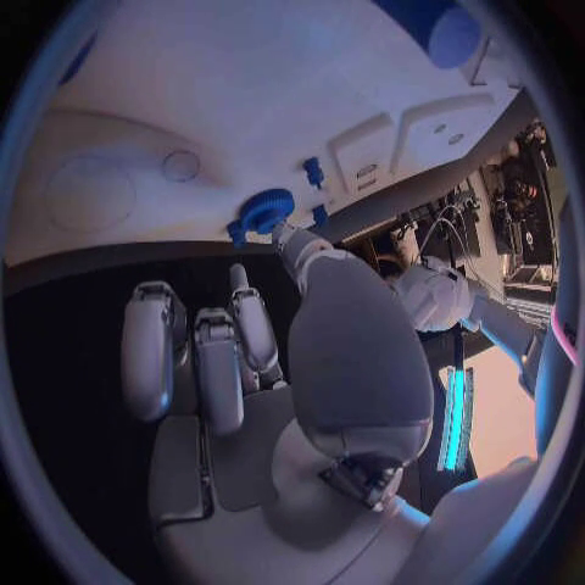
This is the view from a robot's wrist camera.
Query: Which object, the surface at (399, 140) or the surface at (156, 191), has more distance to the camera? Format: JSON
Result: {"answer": "surface at (399, 140)"}
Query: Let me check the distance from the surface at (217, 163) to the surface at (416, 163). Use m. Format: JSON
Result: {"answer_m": 0.229}
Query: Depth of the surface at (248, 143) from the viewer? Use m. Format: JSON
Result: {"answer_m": 0.084}
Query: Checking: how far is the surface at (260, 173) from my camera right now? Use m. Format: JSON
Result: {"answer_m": 0.117}
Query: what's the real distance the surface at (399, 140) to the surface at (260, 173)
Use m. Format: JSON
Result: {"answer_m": 0.129}
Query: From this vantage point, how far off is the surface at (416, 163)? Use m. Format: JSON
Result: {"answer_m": 0.149}
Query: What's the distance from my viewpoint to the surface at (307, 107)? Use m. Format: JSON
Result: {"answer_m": 0.072}
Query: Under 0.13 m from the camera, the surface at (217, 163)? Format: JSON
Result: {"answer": true}
